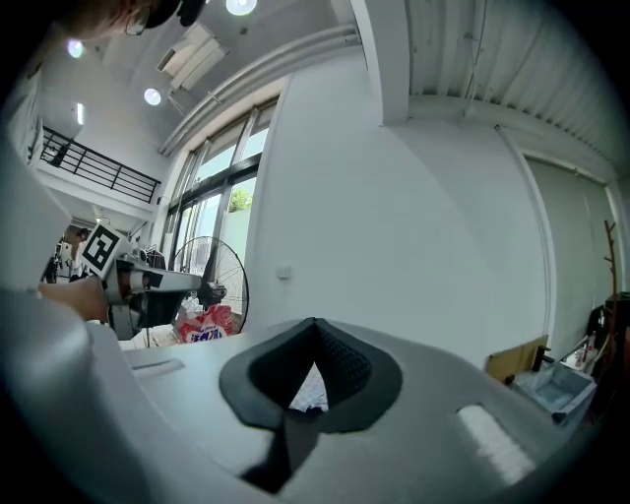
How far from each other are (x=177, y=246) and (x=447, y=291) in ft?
11.77

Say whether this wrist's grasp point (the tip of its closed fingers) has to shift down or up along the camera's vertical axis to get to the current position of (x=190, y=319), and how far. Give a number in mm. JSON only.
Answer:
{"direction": "down", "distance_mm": 167}

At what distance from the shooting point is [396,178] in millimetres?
800

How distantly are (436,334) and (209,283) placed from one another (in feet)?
4.48

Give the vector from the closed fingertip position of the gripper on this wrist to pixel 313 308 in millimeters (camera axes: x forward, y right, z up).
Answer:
(753, 1, -318)

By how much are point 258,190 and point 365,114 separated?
110.3 centimetres

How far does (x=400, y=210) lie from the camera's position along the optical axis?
0.77 meters

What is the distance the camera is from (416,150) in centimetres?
76.8

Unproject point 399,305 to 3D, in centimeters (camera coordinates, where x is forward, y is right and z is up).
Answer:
(69.2, 44.4, -30.7)

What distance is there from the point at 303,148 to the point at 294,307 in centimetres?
121.5

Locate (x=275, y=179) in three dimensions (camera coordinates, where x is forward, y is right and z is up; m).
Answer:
(1.140, -0.323, 0.553)

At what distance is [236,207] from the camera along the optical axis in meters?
1.70

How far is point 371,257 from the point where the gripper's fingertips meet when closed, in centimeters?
75.3

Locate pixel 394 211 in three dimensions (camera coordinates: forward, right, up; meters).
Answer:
(0.780, 0.454, 0.206)

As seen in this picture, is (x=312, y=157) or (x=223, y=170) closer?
(x=312, y=157)

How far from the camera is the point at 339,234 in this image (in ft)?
2.87

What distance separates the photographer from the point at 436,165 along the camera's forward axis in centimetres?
71.2

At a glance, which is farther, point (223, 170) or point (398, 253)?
point (223, 170)

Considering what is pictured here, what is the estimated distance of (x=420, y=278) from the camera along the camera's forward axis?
0.67 m

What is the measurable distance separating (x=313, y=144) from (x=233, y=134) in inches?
90.20

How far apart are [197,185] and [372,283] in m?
2.96

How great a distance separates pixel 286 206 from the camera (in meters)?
1.05

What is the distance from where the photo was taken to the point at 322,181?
0.98 meters

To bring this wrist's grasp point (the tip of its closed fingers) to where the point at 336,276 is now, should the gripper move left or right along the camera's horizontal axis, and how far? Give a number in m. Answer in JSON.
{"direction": "right", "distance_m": 0.131}

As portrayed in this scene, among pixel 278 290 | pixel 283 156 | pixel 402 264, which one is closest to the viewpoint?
pixel 402 264

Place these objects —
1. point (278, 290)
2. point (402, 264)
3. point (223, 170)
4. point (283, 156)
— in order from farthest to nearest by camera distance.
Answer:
point (223, 170) → point (283, 156) → point (278, 290) → point (402, 264)

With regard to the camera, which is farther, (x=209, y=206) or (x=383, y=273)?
(x=209, y=206)
